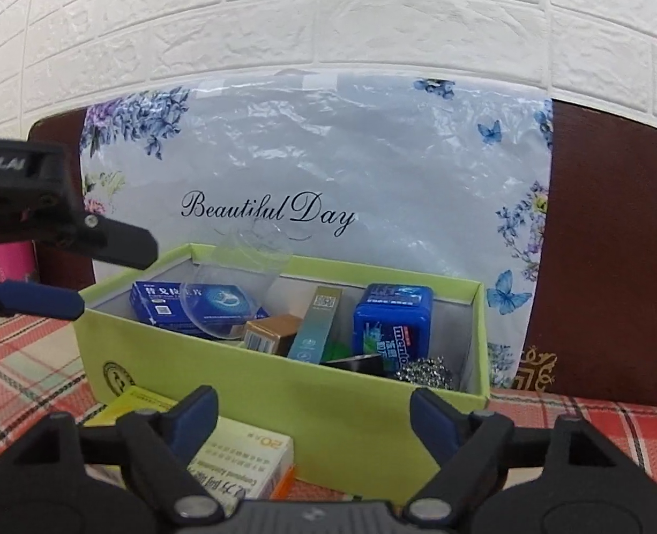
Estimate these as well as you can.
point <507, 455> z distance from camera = 3.2in
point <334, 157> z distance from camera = 15.9in
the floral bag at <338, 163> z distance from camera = 15.9in
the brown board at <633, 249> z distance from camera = 12.8in
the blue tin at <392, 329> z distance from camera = 13.0in
